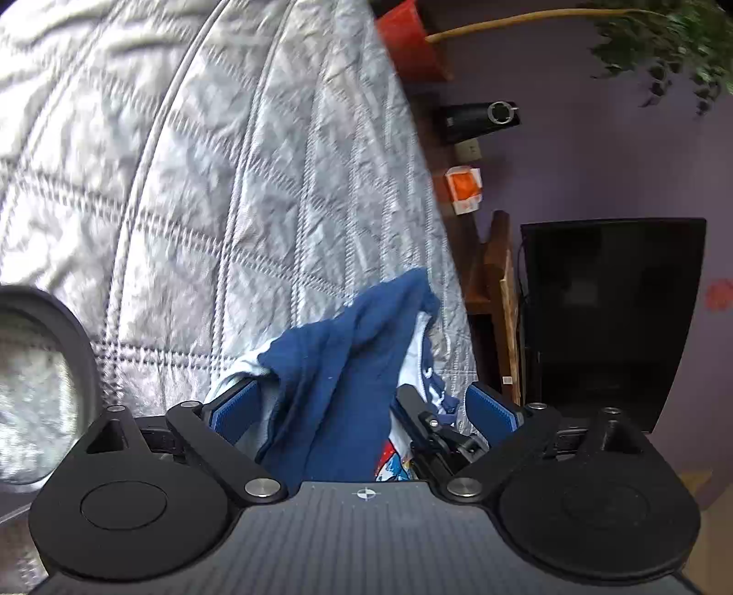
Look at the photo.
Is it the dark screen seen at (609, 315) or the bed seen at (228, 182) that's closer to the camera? The bed
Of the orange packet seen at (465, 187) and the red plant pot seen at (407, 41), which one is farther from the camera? The orange packet
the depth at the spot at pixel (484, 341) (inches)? Roughly 42.8 inches
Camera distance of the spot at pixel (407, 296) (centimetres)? Roughly 28.1 centimetres
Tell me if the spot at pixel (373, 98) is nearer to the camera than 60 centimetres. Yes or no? Yes
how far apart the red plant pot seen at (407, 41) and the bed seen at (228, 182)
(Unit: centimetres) Roughly 71.5 centimetres
